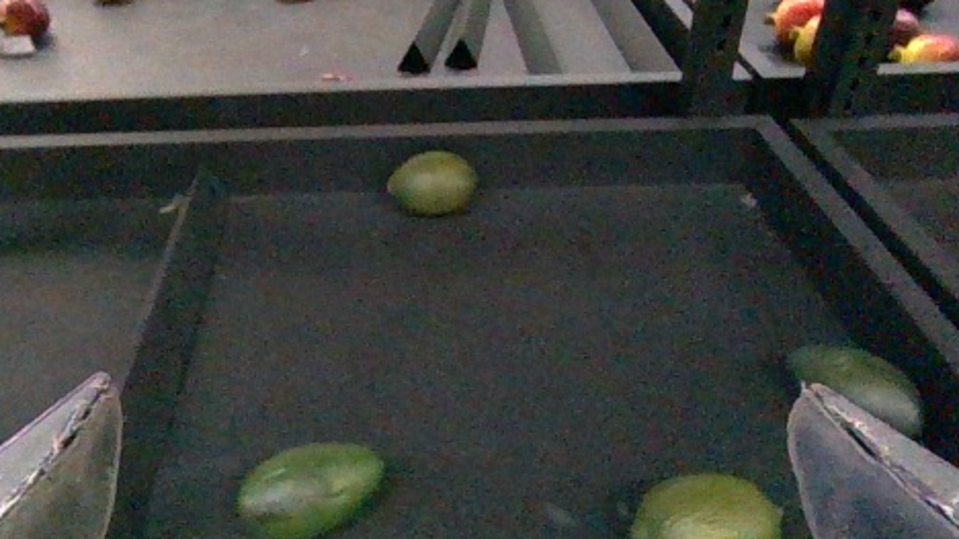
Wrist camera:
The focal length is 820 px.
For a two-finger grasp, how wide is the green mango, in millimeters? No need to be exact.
58
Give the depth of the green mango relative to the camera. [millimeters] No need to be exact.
529
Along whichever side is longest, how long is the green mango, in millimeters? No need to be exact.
97
